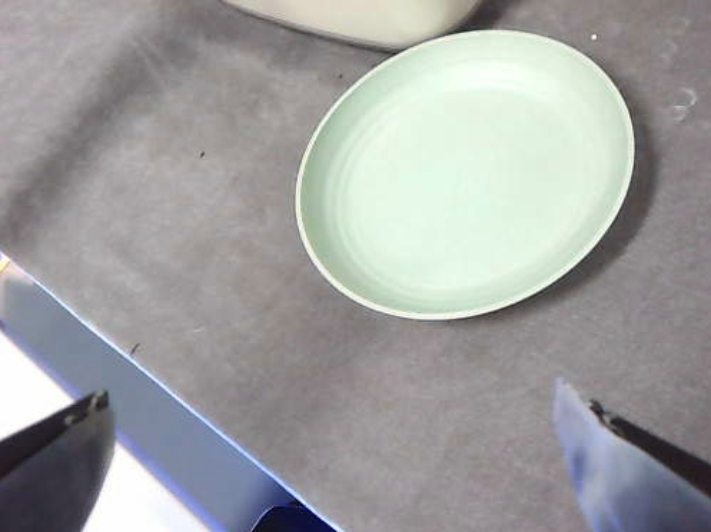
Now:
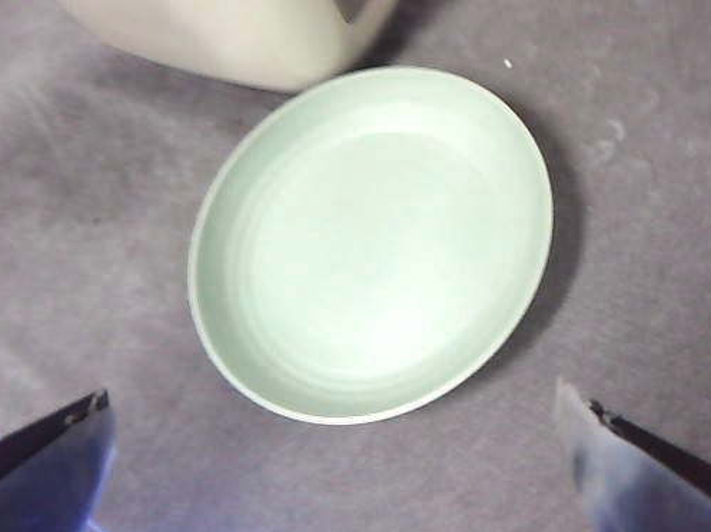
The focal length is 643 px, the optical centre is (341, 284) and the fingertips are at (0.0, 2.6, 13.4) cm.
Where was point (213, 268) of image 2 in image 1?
[316, 192]
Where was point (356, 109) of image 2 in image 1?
[456, 66]
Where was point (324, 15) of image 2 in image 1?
out of view
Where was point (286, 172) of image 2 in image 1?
[387, 117]
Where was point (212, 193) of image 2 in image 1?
[317, 130]
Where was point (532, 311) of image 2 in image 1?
[606, 241]
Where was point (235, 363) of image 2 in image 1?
[334, 270]
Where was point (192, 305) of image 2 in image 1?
[298, 219]
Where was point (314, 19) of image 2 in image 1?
out of view
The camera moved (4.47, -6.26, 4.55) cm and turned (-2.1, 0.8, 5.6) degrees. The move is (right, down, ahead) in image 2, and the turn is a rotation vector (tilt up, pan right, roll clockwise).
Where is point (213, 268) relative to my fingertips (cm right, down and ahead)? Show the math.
Match in image 1: (316, 192)
Lens distortion: small
With the camera's turn undone = (316, 192) rotated by (2.1, -0.8, -5.6) degrees = (297, 171)
Shift in y = 171 - 268 = -97 px
Pixels from centre = 171 - 284 = -113 px
Depth = (focal length · move down - pixels from centre · move ahead) / shift = (643 · (-6.26) - (-113) · 4.55) / (-97) = (-4025.18 - (-514.15)) / (-97) = -3511.03 / (-97) = 36.2 cm
Right of the camera = (x - centre x) · depth / focal length = (213 - 341) · 36.2 / 643 = -7.2 cm
Down from the camera = (y - centre y) · depth / focal length = (268 - 284) · 36.2 / 643 = -0.9 cm
Offset = (right, down, depth) - fingertips = (-7.2, -0.9, 36.2) - (0.0, 2.6, 13.4) = (-7.2, -3.5, 22.8) cm
Would closing now pinch that exact spot? no
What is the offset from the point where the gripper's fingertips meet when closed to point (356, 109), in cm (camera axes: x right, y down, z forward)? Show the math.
Match in image 1: (456, 66)
Lens distortion: small
With the camera's turn undone = (456, 66) rotated by (2.1, -0.8, -5.6) degrees = (425, 30)
Shift in y = 30 - 109 = -79 px
Pixels from centre = 30 - 284 = -254 px
Depth = (focal length · move down - pixels from centre · move ahead) / shift = (643 · (-6.26) - (-254) · 4.55) / (-79) = (-4025.18 - (-1155.7)) / (-79) = -2869.48 / (-79) = 36.3 cm
Right of the camera = (x - centre x) · depth / focal length = (356 - 341) · 36.3 / 643 = 0.8 cm
Down from the camera = (y - centre y) · depth / focal length = (109 - 284) · 36.3 / 643 = -9.9 cm
Offset = (right, down, depth) - fingertips = (0.8, -9.9, 36.3) - (0.0, 2.6, 13.4) = (0.8, -12.5, 22.9) cm
Would closing now pinch that exact spot? no
